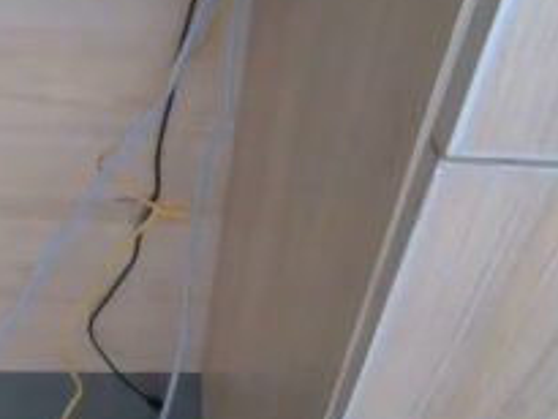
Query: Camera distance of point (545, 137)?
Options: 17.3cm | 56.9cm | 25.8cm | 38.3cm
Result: 38.3cm
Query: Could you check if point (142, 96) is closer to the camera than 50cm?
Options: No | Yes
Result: No
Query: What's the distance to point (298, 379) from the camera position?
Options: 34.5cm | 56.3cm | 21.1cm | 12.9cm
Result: 56.3cm
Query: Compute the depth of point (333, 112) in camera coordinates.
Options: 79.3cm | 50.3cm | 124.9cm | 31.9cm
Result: 50.3cm
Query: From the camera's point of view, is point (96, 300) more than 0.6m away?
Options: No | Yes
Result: Yes
